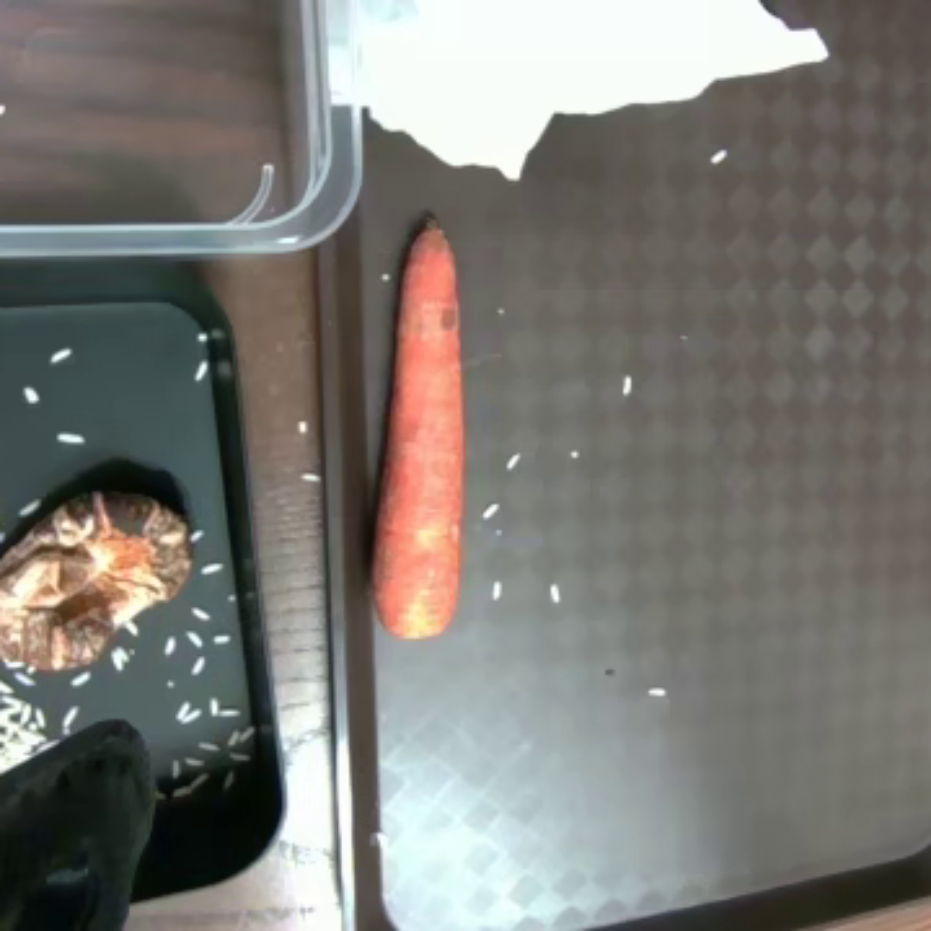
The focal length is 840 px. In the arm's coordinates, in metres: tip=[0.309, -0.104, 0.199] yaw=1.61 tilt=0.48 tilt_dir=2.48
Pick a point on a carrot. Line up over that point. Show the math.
Carrot: pixel (415, 567)
Spot straight below the gripper: (359, 509)
Offset right in the picture ~ 0.015 m
Offset up in the picture ~ -0.018 m
Picture right, in the arm's axes = (cos(yaw), sin(yaw)) = (cos(1.61), sin(1.61)) = (-0.039, 0.999)
Picture up, in the arm's axes = (-sin(yaw), cos(yaw)) = (-0.999, -0.039)
Move = offset right * picture right + offset up * picture up = 0.015 * (-0.039, 0.999) + (-0.018) * (-0.999, -0.039) = (0.017, 0.016) m
Target = tip + move = (0.309, -0.104) + (0.017, 0.016) = (0.326, -0.088) m
Length of the move = sqrt(0.017**2 + 0.016**2) = 0.023 m
Lined up already (within 0.02 m)? 0.023 >= 0.02, so no
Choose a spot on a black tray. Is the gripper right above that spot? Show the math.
Black tray: pixel (642, 751)
Spot straight below the gripper: (359, 509)
Offset right in the picture ~ 0.110 m
Offset up in the picture ~ -0.102 m
Picture right, in the arm's axes = (cos(yaw), sin(yaw)) = (cos(1.61), sin(1.61)) = (-0.039, 0.999)
Picture up, in the arm's axes = (-sin(yaw), cos(yaw)) = (-0.999, -0.039)
Move = offset right * picture right + offset up * picture up = 0.110 * (-0.039, 0.999) + (-0.102) * (-0.999, -0.039) = (0.098, 0.114) m
Target = tip + move = (0.309, -0.104) + (0.098, 0.114) = (0.407, 0.010) m
Length of the move = sqrt(0.098**2 + 0.114**2) = 0.150 m
Lined up (within 0.02 m)? 0.150 >= 0.02, so no
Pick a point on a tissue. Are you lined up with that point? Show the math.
Tissue: pixel (482, 65)
Spot straight below the gripper: (359, 509)
Offset right in the picture ~ 0.035 m
Offset up in the picture ~ 0.140 m
Picture right, in the arm's axes = (cos(yaw), sin(yaw)) = (cos(1.61), sin(1.61)) = (-0.039, 0.999)
Picture up, in the arm's axes = (-sin(yaw), cos(yaw)) = (-0.999, -0.039)
Move = offset right * picture right + offset up * picture up = 0.035 * (-0.039, 0.999) + 0.140 * (-0.999, -0.039) = (-0.141, 0.030) m
Target = tip + move = (0.309, -0.104) + (-0.141, 0.030) = (0.168, -0.074) m
Length of the move = sqrt((-0.141)**2 + 0.030**2) = 0.144 m
Lined up (within 0.02 m)? 0.144 >= 0.02, so no
